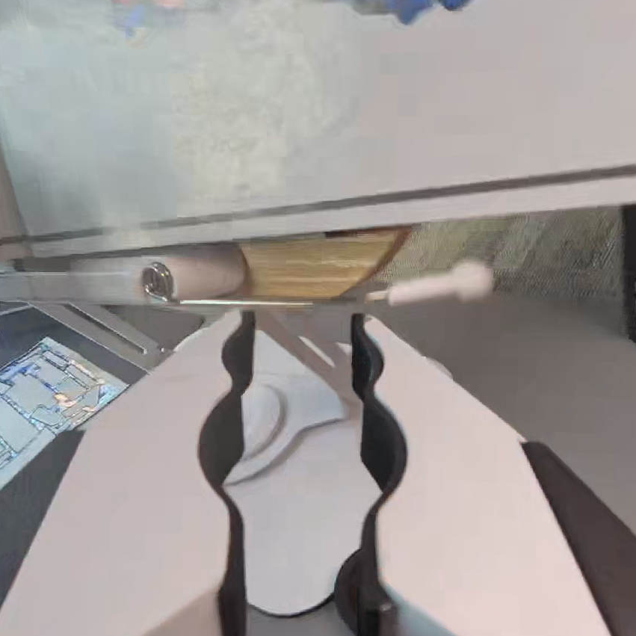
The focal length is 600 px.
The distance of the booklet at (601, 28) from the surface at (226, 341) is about 9.4 cm.
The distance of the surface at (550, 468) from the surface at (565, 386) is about 23.7 cm.
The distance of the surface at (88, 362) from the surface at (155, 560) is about 45.3 cm.
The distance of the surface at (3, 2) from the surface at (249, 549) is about 23.9 cm.
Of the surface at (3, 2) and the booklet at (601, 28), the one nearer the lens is the booklet at (601, 28).
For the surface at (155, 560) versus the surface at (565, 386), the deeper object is the surface at (565, 386).
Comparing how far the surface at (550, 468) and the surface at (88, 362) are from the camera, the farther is the surface at (88, 362).
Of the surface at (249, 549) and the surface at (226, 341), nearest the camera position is the surface at (226, 341).
